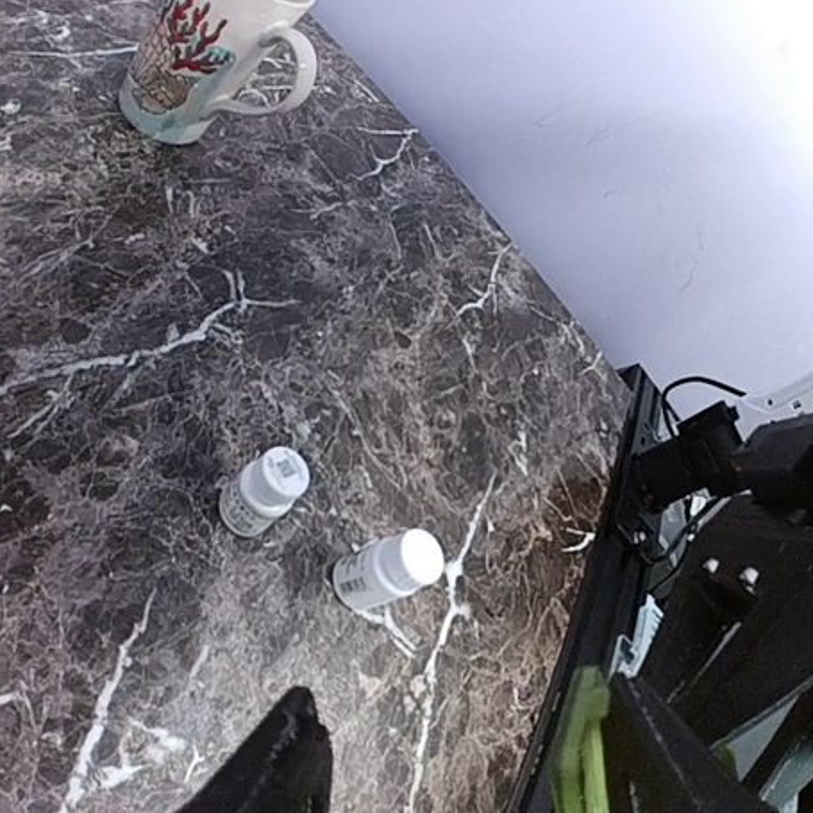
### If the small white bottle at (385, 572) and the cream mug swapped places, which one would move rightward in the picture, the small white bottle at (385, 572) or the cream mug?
the cream mug

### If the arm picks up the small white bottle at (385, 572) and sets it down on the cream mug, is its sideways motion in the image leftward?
yes

